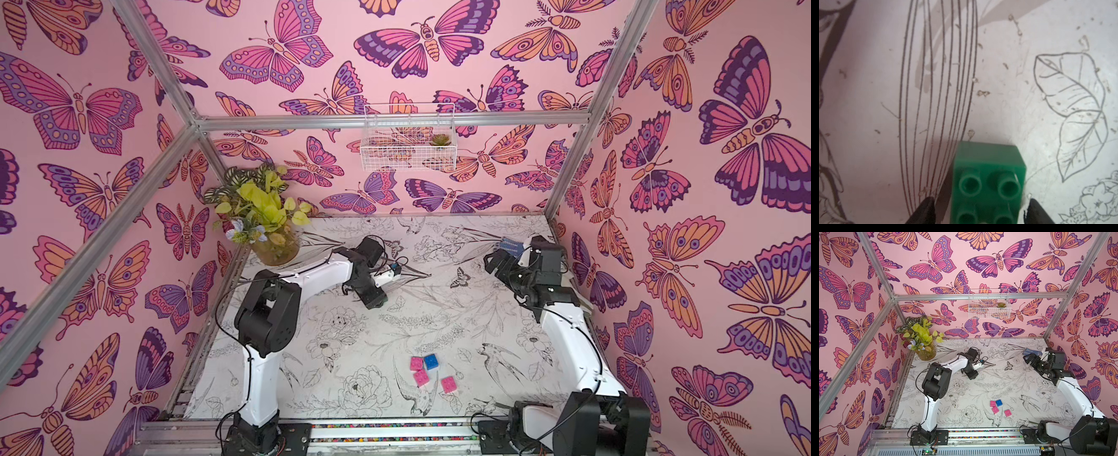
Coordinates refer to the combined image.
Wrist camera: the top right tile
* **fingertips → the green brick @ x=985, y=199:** 2.4 cm
